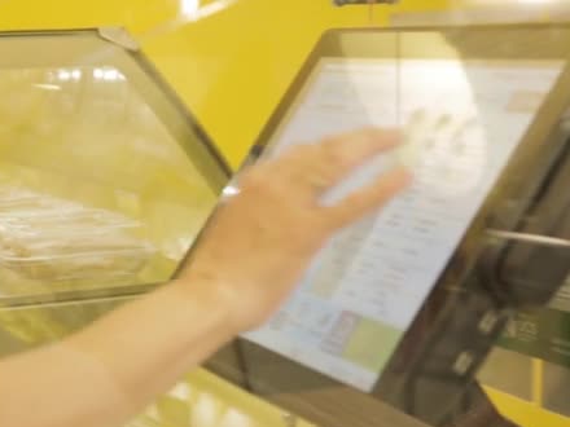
What is the distance between the camera and the spot at [342, 374]? Measure in meters.
1.50 m

In terms of distance from the camera, does the glass display case located at [13, 164] exceed the digital display screen? Reply YES or NO.
YES

What's the depth to the spot at [100, 61]? Measure in meters.
2.18 m

Find the distance between the spot at [86, 355] and the camera. Measure in meters.
1.34 m

distance camera the spot at [3, 251]
Measure in meters.
1.90 m

